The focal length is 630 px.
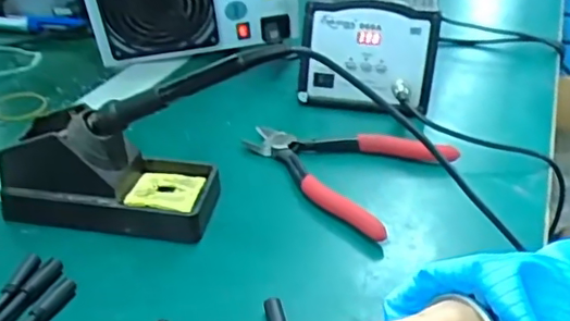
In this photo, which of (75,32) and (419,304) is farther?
(75,32)

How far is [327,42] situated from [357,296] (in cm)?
29.1

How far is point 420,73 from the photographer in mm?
619

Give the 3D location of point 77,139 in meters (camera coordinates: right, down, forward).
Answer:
(-0.146, -0.015, 0.447)

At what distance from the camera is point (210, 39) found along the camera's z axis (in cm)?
72.2

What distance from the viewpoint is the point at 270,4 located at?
710mm

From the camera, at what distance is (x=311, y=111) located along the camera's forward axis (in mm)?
655

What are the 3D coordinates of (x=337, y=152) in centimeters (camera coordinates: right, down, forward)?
(4.8, -0.7, 57.1)

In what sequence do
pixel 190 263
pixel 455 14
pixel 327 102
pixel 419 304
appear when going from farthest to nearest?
pixel 455 14 → pixel 327 102 → pixel 190 263 → pixel 419 304

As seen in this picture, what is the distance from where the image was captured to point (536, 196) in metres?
0.520

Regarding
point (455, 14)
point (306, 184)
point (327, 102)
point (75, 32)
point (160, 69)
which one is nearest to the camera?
point (306, 184)

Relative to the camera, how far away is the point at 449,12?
173.8cm

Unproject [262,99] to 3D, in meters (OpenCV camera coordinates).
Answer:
(-0.024, -0.064, 0.669)

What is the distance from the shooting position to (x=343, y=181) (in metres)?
0.544

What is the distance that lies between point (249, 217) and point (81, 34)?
19.30 inches

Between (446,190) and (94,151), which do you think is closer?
(94,151)

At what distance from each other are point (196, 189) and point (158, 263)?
0.242ft

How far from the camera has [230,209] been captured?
1.592ft

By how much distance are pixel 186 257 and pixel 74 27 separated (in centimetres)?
52.5

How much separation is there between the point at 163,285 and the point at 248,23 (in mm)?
389

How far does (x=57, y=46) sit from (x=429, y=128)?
0.524 meters

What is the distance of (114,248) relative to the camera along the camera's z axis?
451mm

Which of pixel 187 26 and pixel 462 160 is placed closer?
pixel 462 160
